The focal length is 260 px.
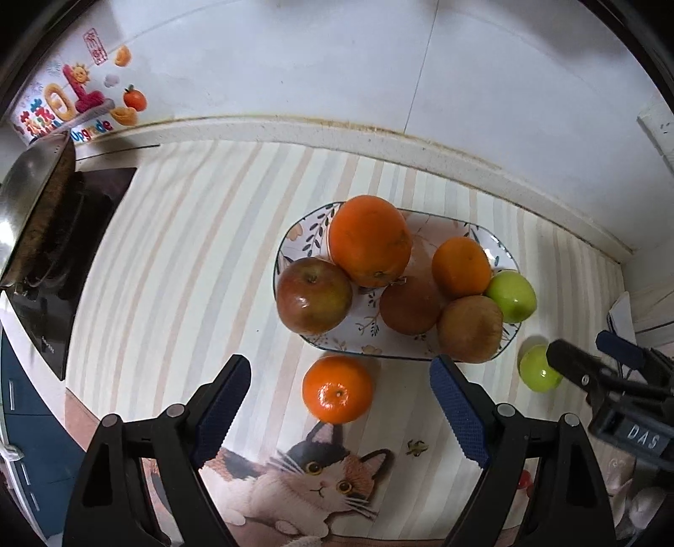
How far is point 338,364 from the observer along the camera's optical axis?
0.695ft

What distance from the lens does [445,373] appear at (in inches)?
3.81

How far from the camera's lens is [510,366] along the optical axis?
0.249 metres

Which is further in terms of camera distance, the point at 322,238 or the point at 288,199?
the point at 288,199

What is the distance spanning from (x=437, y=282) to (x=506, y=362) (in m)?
0.139

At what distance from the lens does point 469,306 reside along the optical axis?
0.666 feet

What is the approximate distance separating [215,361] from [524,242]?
0.427 meters

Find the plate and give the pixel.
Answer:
[504,248]

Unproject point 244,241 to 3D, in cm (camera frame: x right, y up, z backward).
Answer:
(-11.1, 5.2, -28.9)

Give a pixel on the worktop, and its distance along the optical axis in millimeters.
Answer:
(177, 261), 280 millimeters

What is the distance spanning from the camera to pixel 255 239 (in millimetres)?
290

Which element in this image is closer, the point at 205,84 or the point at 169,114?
the point at 205,84

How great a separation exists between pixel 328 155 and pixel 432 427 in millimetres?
363

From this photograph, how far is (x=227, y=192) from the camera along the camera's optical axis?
0.310 metres

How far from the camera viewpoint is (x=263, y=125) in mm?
305

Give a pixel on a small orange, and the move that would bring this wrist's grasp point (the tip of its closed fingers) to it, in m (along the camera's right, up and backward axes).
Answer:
(338, 388), offset (0.000, -0.049, -0.068)

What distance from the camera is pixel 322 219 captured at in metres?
0.272

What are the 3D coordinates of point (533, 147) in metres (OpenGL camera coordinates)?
(0.249, 0.177, -0.224)

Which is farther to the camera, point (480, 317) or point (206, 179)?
point (206, 179)

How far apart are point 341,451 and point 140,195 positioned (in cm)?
46.1
